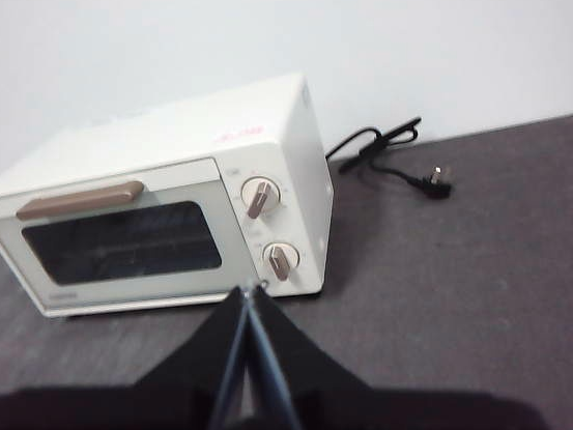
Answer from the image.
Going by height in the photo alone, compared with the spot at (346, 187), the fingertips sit lower.
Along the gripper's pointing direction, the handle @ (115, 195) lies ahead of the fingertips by 29.7 cm.
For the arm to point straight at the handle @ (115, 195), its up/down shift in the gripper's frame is 7.6 cm down.
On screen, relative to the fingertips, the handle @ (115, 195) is higher.
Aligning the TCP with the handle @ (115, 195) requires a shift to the left.
